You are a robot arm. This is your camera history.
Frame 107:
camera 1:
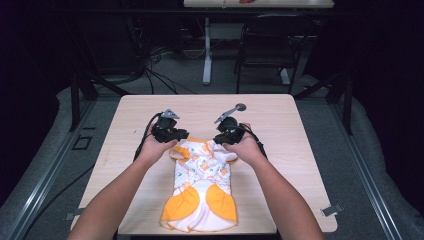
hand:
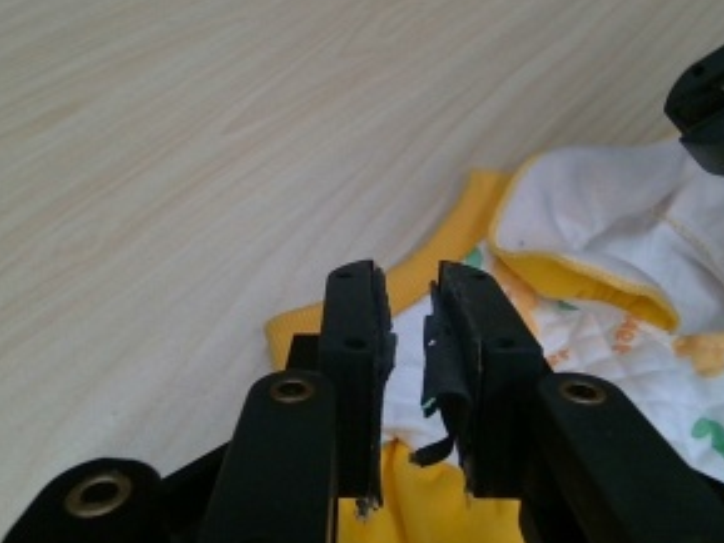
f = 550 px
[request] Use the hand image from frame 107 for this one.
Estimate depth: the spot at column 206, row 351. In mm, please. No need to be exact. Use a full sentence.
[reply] Relative to the camera, the spot at column 206, row 351 sits at a depth of 190 mm.
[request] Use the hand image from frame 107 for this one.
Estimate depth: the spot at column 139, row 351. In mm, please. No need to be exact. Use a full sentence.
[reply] The distance between the lens and the spot at column 139, row 351 is 188 mm.
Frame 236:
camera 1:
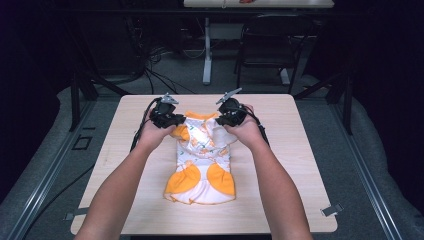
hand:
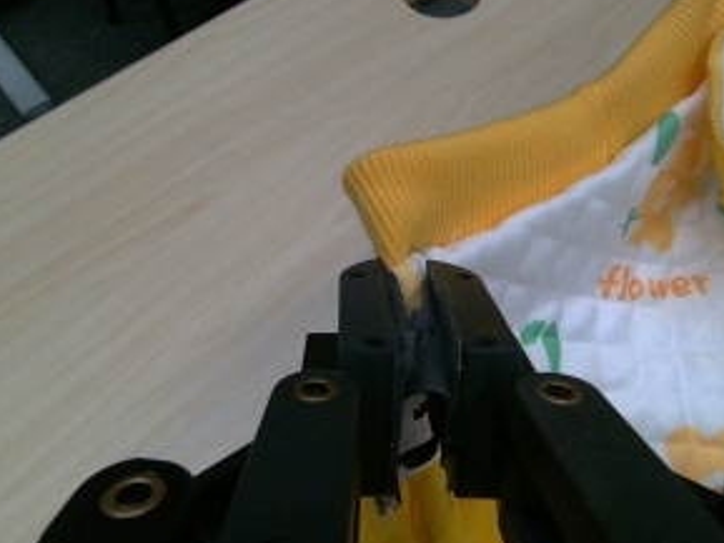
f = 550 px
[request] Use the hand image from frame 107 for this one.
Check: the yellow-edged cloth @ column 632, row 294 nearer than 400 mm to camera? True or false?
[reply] True
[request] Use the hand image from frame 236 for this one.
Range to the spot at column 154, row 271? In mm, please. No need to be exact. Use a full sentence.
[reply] The distance between the lens and the spot at column 154, row 271 is 254 mm.
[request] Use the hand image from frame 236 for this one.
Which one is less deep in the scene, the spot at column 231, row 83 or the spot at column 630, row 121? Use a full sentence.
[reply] Of the spot at column 231, row 83 and the spot at column 630, row 121, the one in front from the camera's view is the spot at column 630, row 121.
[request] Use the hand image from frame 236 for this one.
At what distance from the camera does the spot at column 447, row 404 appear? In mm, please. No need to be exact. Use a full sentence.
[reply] The range from the camera to the spot at column 447, row 404 is 81 mm.
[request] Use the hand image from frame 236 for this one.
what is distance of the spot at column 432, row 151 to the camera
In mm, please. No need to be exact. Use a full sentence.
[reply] The estimated depth of the spot at column 432, row 151 from the camera is 97 mm.
